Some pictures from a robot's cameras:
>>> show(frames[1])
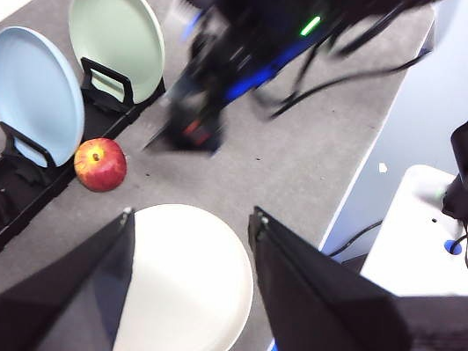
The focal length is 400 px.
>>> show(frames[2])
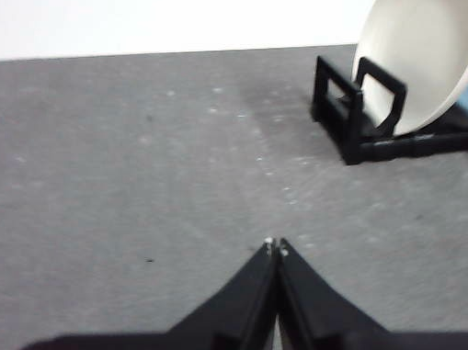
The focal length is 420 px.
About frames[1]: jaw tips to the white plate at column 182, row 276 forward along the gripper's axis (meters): 0.286
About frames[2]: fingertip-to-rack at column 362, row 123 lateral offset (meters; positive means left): -0.090
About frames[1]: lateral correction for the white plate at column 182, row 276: left
